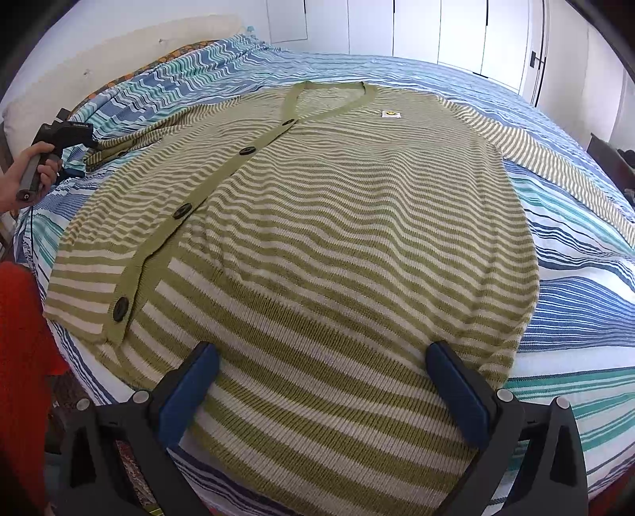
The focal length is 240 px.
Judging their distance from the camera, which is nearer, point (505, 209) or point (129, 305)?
point (129, 305)

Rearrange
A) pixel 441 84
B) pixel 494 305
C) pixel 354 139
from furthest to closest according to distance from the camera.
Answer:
pixel 441 84
pixel 354 139
pixel 494 305

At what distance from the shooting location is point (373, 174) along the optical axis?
158 mm

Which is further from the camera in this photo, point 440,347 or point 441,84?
point 441,84

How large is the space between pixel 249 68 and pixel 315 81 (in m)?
0.629

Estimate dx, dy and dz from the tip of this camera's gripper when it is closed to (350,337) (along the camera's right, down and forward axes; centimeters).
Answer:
(1.1, -1.0, -3.4)

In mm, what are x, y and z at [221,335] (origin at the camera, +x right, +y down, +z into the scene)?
(-45, 29, 102)

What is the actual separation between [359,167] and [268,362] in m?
0.142

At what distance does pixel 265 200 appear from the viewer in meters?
0.140

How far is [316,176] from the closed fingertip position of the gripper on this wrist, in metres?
0.103

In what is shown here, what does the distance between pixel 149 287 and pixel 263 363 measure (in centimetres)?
8.2

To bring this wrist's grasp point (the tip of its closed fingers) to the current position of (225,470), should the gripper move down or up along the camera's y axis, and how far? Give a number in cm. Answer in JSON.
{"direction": "down", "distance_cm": 3.9}

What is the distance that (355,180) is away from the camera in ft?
0.501

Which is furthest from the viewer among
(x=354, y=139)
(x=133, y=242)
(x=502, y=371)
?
(x=354, y=139)

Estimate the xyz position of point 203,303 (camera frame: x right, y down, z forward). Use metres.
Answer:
(-0.057, 0.016, 0.109)

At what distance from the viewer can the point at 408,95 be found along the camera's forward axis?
0.329 m

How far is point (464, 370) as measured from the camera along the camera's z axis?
70 millimetres

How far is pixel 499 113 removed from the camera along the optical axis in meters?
0.327

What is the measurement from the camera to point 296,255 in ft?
0.377

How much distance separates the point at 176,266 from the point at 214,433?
3.53 inches

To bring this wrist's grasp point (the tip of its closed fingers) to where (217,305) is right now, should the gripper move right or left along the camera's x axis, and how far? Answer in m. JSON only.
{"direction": "left", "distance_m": 0.050}

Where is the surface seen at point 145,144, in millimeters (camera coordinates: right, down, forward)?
(-307, -223, 305)

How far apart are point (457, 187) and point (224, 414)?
196 mm

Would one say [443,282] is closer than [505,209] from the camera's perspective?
Yes

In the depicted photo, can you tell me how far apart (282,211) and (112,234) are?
0.497ft

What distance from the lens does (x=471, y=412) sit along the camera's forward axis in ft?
0.187

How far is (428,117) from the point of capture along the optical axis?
10.04 inches
